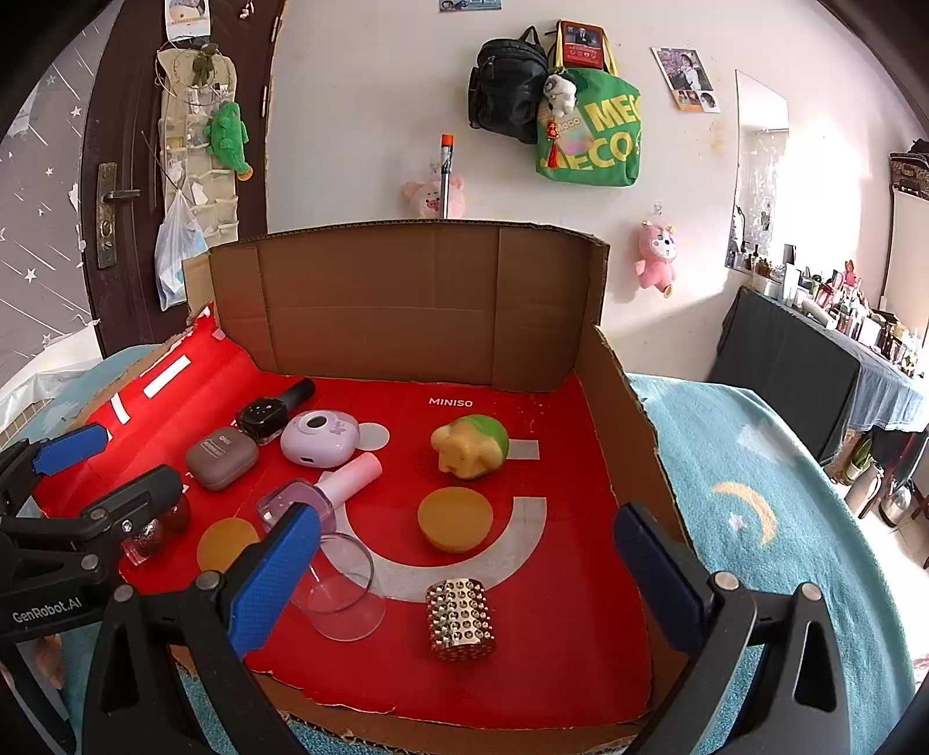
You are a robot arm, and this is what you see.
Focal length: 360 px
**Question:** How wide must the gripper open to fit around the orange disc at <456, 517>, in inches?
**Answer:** 1.4 in.

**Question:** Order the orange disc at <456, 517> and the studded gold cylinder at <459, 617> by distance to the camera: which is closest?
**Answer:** The studded gold cylinder.

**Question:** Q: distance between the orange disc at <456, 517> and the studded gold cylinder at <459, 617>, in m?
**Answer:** 0.057 m.

